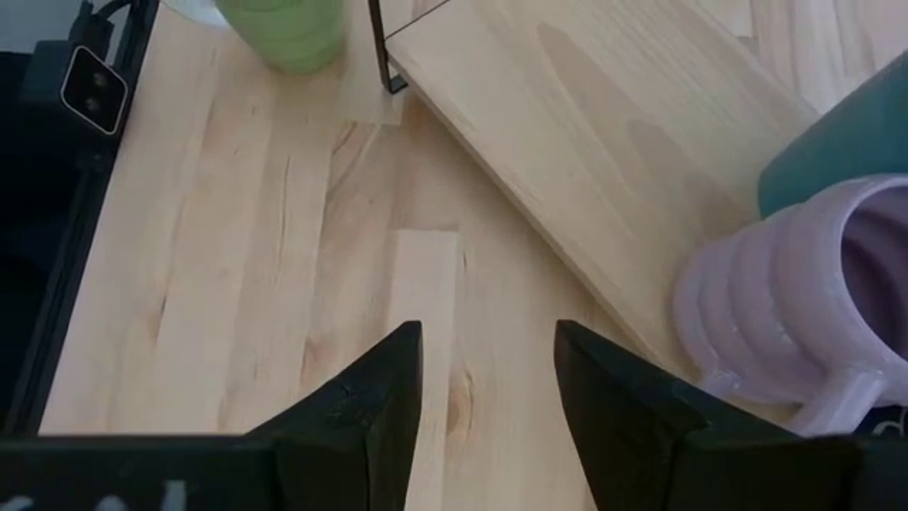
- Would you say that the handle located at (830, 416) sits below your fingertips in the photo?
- Yes.
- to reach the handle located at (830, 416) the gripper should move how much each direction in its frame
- Head 11.9 cm right, 5.0 cm down and 3.1 cm forward.
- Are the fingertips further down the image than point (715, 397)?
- No.
